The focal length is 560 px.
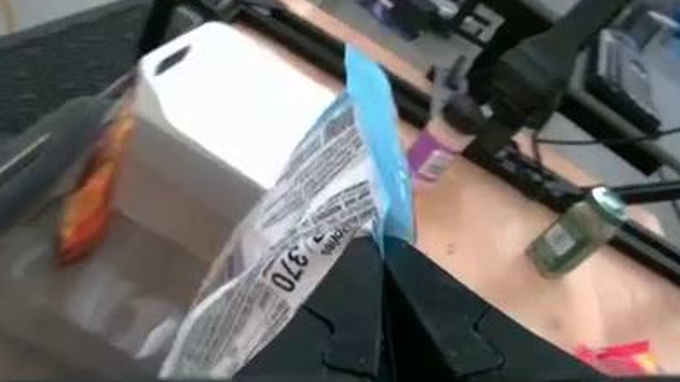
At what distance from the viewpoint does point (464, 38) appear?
3.673 m

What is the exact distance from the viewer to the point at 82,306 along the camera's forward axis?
0.342m

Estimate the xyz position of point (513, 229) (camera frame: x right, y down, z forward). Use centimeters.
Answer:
(20.5, 4.4, 67.7)

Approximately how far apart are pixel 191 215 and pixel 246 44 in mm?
187

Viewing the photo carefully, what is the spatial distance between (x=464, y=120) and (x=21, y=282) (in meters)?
0.414

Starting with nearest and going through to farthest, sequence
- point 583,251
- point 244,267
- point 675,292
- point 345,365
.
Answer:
point 345,365
point 244,267
point 583,251
point 675,292

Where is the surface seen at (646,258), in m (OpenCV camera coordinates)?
(0.417, 0.091, 0.783)

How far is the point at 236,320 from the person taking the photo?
0.121 m

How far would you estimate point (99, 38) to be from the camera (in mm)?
983

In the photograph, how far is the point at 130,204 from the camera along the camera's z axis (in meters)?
0.396

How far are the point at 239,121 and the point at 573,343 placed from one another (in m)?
0.401

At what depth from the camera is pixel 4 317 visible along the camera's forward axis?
0.287 m

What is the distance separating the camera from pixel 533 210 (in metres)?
0.740

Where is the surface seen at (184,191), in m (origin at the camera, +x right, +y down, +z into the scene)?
(-0.108, 0.000, 0.384)

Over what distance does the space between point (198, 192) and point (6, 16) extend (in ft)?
5.913

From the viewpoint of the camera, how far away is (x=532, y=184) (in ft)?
2.463

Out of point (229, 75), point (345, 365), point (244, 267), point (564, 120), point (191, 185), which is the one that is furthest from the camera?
point (564, 120)

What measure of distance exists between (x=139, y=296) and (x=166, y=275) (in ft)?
0.088

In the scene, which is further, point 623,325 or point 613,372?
point 623,325

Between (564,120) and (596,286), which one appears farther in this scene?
(564,120)

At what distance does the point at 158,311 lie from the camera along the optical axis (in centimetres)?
36.7

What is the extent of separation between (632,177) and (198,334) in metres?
1.016
